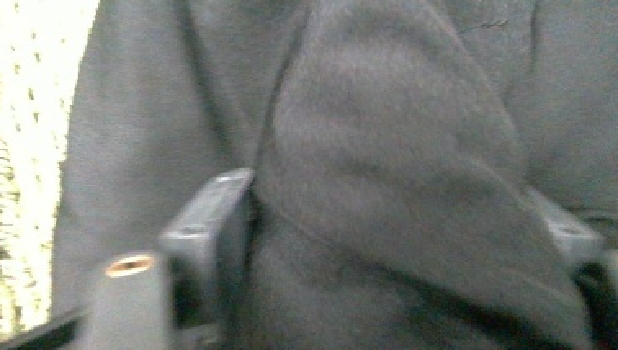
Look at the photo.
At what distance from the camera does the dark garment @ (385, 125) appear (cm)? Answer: 8.6
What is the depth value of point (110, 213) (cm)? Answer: 11.7
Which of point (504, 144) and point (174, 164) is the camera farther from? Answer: point (174, 164)
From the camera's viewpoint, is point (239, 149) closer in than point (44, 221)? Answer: Yes.
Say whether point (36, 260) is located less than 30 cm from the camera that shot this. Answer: Yes.
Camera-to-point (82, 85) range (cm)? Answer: 13.6
